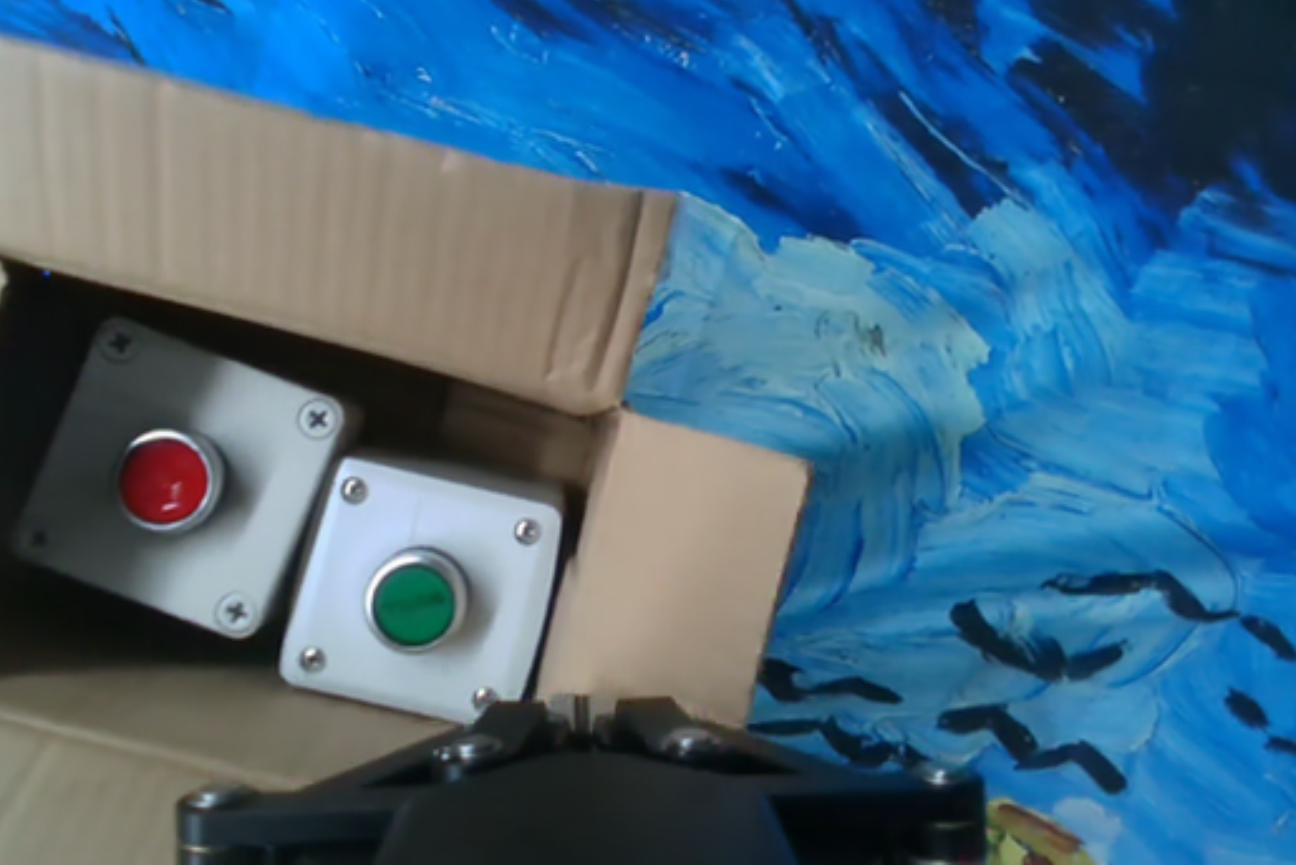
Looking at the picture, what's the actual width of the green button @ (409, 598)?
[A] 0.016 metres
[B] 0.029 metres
[B] 0.029 metres
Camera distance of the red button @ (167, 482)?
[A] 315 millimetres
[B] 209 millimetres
[A] 315 millimetres
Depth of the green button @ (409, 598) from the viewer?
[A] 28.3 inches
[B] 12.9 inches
[B] 12.9 inches
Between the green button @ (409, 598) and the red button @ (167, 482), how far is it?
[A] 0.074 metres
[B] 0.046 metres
[A] 0.074 metres
